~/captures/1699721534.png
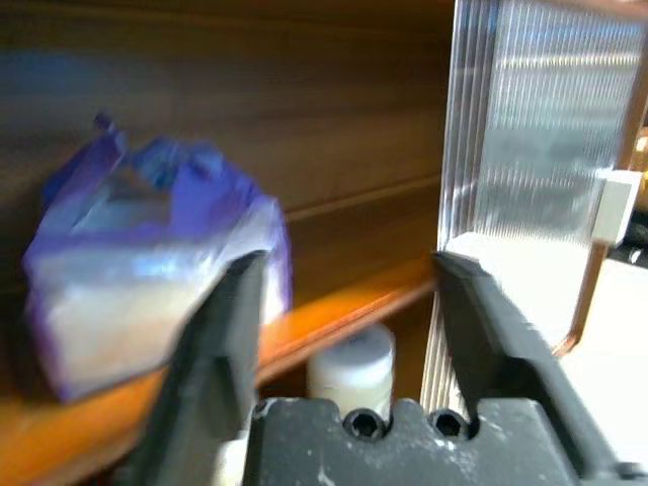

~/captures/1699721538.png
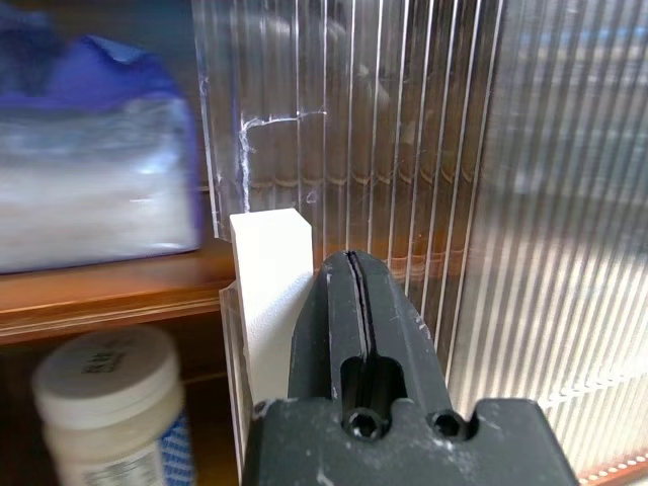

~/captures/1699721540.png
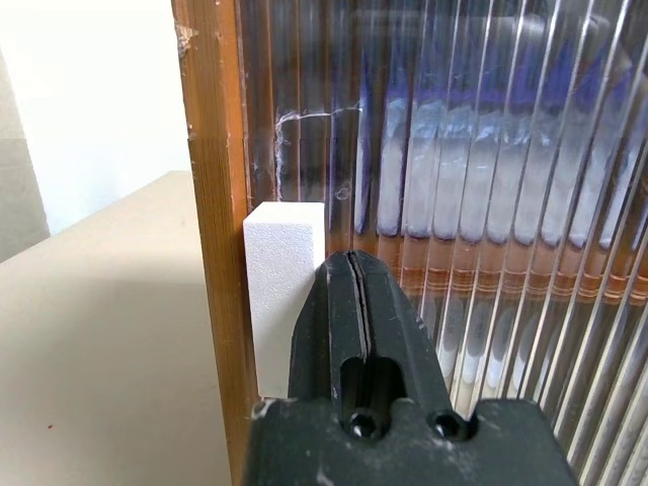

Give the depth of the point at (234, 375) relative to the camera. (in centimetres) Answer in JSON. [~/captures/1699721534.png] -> {"answer_cm": 7.7}
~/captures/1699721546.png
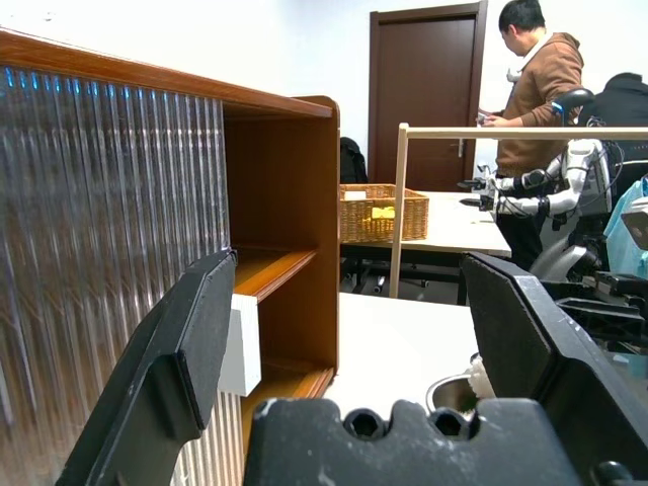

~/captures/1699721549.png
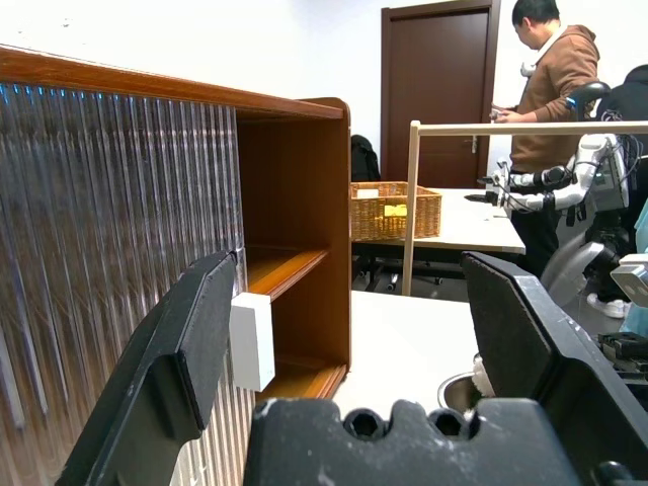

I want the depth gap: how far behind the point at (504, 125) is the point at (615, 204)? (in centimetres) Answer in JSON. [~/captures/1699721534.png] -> {"answer_cm": 13.3}
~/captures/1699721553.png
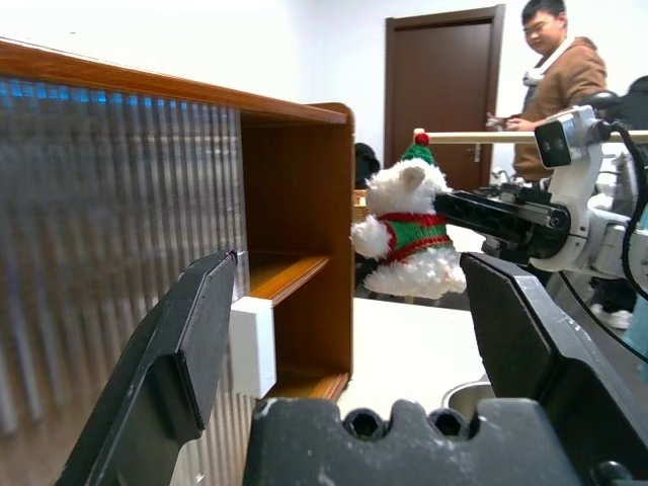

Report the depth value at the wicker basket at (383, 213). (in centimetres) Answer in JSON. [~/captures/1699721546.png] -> {"answer_cm": 117.1}
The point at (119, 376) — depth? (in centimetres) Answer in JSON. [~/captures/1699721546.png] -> {"answer_cm": 6.7}
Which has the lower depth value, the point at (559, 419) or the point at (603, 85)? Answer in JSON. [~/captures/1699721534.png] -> {"answer": "point at (559, 419)"}
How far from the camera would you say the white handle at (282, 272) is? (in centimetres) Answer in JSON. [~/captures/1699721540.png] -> {"answer_cm": 10.3}
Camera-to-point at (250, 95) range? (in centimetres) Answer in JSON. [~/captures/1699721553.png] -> {"answer_cm": 27.6}
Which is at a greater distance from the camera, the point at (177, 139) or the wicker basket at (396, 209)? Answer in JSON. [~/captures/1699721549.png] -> {"answer": "wicker basket at (396, 209)"}
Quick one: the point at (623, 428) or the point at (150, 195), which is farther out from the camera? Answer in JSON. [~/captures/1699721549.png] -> {"answer": "point at (150, 195)"}
